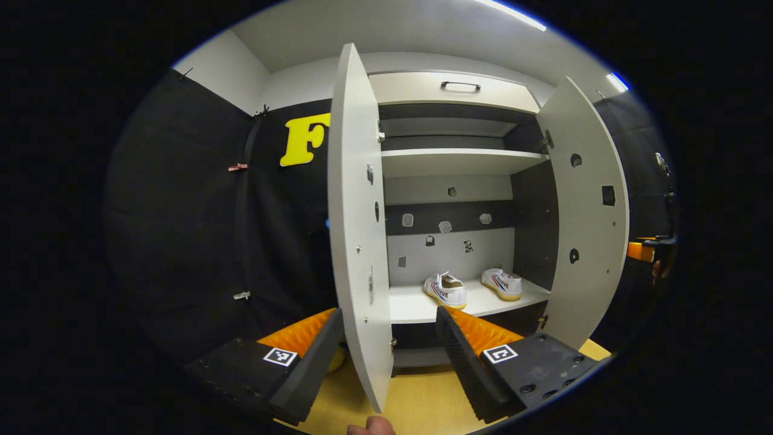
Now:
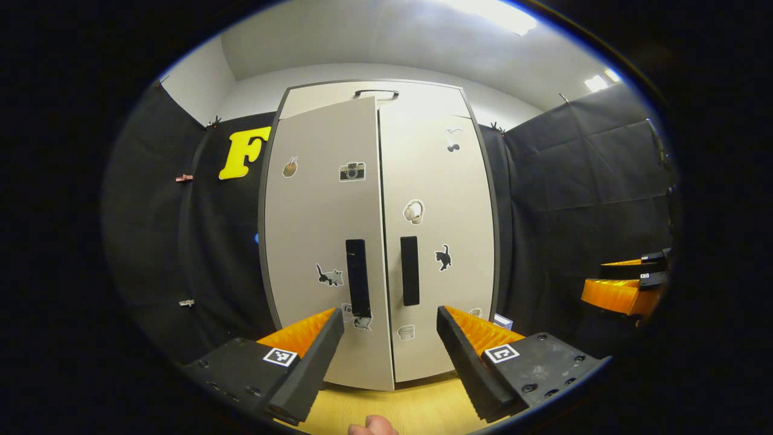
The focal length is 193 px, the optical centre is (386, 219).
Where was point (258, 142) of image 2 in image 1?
[320, 129]
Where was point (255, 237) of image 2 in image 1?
[325, 223]
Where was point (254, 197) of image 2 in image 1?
[323, 183]
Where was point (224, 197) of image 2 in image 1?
[288, 184]
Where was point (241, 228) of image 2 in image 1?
[309, 214]
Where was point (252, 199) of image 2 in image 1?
[320, 185]
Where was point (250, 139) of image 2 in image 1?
[310, 126]
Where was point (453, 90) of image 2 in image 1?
[522, 87]
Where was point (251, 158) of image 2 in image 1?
[315, 144]
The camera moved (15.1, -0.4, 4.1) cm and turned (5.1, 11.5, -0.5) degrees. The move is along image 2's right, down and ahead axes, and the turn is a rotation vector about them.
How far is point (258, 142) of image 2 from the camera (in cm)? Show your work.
Same point in image 1: (320, 129)
Lens distortion: too large to triangulate
Depth ≈ 75.0 cm
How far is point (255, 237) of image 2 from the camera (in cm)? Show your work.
Same point in image 1: (325, 223)
Lens distortion: too large to triangulate
Depth ≈ 70.0 cm
